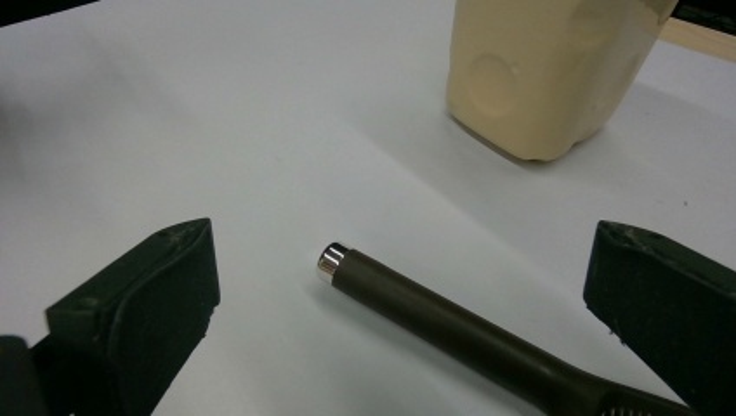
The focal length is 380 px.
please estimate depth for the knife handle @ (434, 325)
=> Approx. 14.2 cm
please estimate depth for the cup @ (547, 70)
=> Approx. 16.7 cm
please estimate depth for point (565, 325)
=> Approx. 15.6 cm
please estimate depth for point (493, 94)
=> Approx. 19.9 cm
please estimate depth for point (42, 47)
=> Approx. 34.0 cm
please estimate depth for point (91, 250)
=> Approx. 19.5 cm
